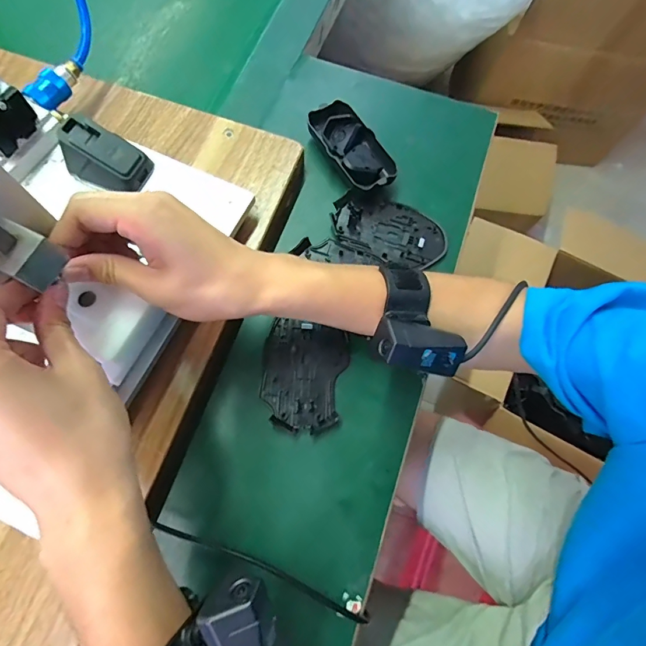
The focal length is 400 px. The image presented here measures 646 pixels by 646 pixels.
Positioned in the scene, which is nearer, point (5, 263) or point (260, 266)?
point (5, 263)

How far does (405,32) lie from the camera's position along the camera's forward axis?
98.0 cm

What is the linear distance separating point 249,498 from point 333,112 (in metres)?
0.39

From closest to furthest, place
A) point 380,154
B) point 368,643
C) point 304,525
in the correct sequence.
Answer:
point 304,525
point 380,154
point 368,643

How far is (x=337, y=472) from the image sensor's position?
34.3 cm

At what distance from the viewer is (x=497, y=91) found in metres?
1.19

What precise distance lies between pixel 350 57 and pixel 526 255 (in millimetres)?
759

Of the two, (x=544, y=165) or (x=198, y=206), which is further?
(x=544, y=165)

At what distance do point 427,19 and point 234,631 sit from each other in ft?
3.70

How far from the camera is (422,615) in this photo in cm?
52.7

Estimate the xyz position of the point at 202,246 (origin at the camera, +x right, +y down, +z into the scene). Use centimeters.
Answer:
(-7.4, -4.6, 24.7)

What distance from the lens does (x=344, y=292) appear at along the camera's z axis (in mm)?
286

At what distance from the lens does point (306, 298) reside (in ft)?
0.92

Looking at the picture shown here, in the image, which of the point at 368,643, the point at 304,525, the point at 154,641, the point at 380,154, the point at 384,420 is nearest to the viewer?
the point at 154,641

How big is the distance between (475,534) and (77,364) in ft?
1.55

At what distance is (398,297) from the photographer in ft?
0.99

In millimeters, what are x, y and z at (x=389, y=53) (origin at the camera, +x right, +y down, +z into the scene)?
(176, -711, 1066)

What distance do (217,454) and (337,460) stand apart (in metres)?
0.10

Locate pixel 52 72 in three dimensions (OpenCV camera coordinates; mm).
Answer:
(-243, -225, 363)

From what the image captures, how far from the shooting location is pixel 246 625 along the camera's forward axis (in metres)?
0.20

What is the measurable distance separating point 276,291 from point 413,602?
19.95 inches

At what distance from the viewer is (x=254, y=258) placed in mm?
269
